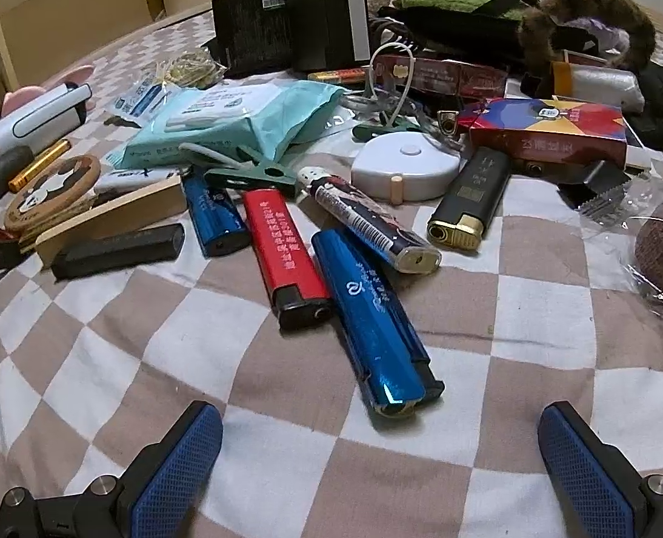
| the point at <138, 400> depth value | 0.11 metres |
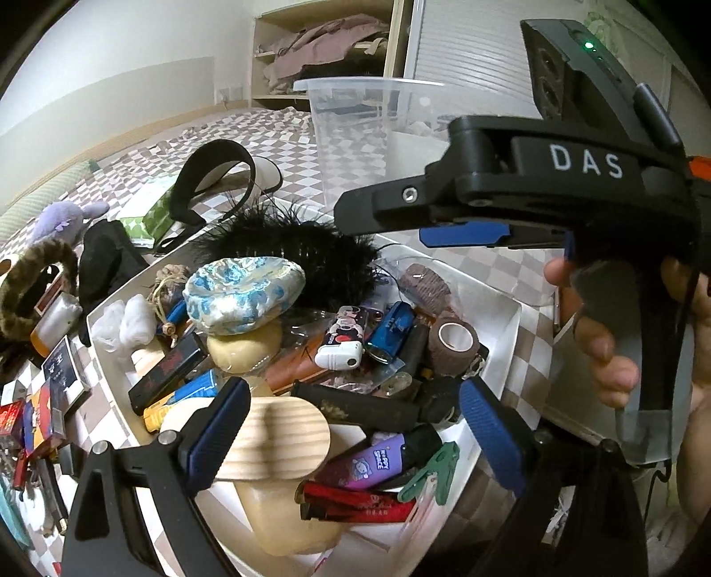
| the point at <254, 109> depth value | 1.02 metres |
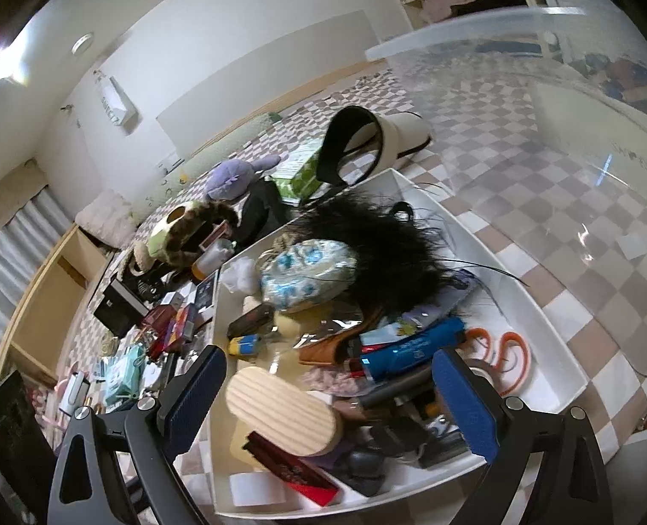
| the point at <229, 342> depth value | 0.28 metres |
